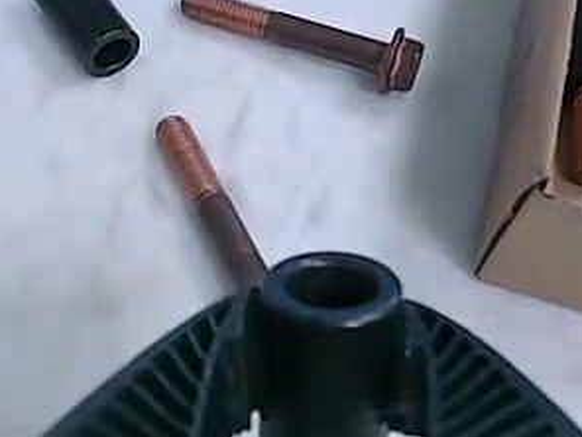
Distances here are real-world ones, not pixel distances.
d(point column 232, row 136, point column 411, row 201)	54 mm
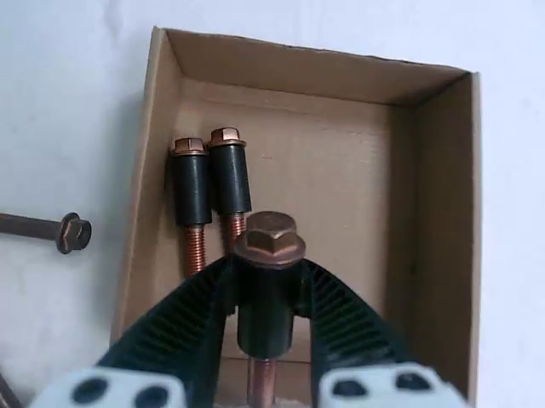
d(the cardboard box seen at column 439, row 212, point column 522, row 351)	108 mm
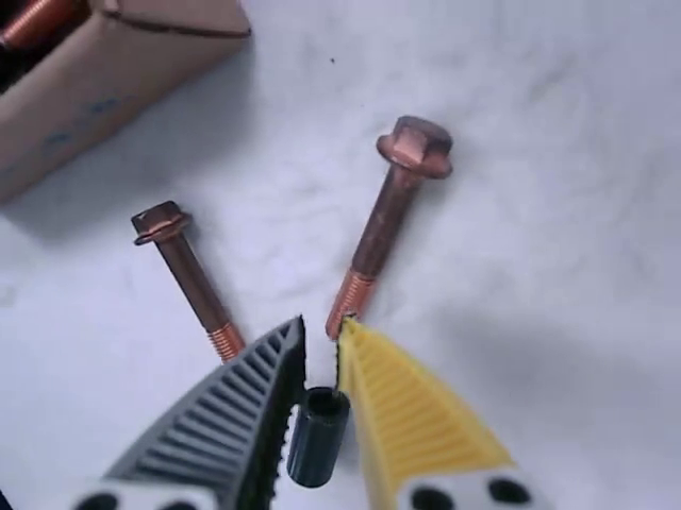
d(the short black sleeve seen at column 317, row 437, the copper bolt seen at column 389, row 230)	78 mm
